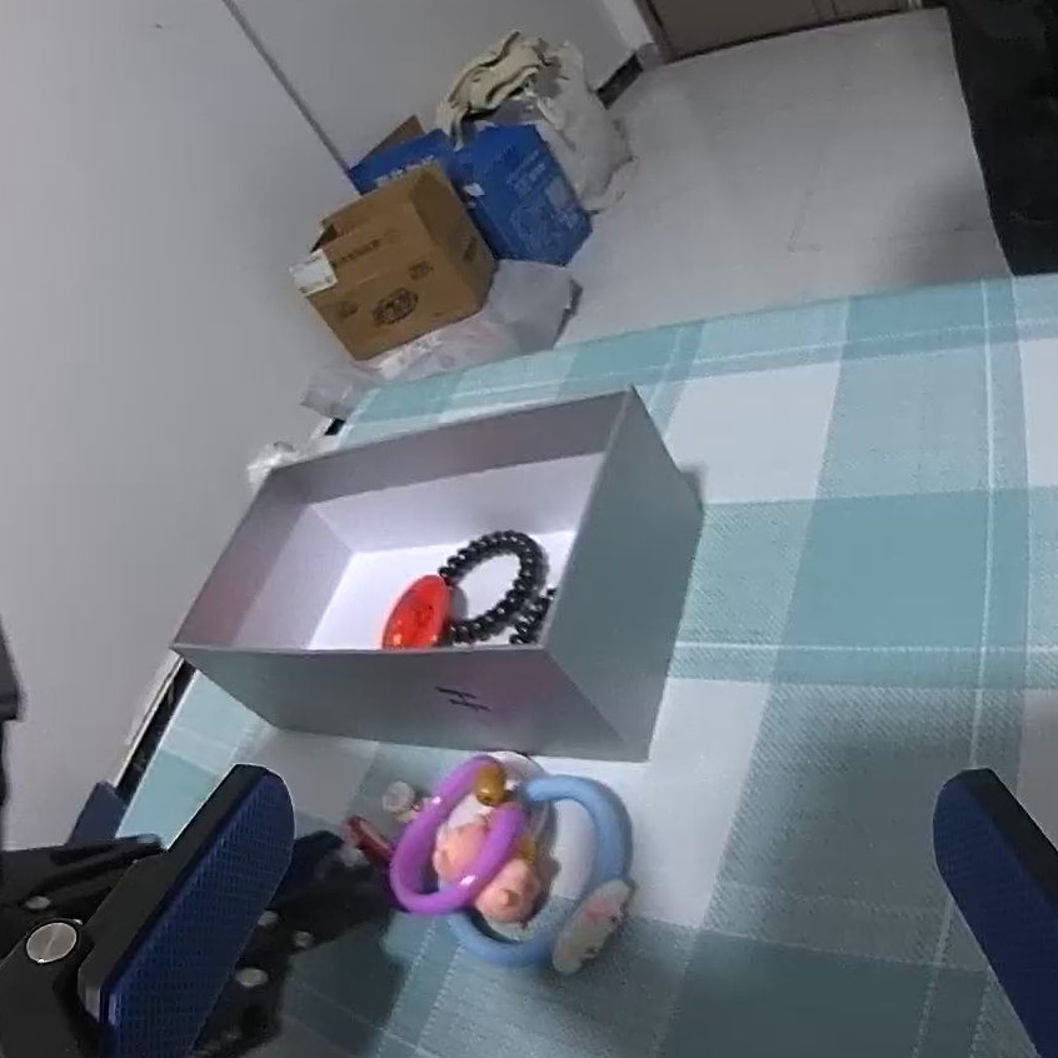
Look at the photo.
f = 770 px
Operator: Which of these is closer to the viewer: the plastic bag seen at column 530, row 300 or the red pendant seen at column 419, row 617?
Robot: The red pendant.
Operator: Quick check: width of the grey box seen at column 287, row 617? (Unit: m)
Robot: About 0.115 m.
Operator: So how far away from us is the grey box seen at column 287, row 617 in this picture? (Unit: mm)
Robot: About 321 mm.
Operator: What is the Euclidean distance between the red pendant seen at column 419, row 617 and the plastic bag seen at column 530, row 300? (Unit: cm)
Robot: About 104.0 cm.
